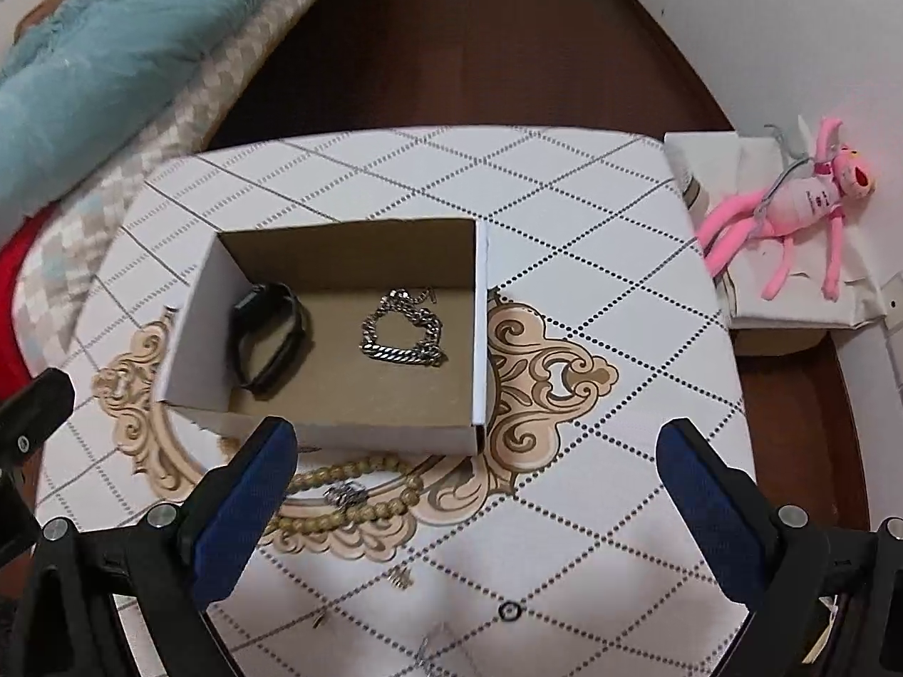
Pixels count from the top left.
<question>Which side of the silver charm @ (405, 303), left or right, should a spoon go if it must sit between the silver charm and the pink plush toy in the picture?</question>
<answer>Right</answer>
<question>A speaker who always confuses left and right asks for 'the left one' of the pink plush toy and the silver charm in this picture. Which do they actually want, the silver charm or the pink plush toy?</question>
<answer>The pink plush toy</answer>
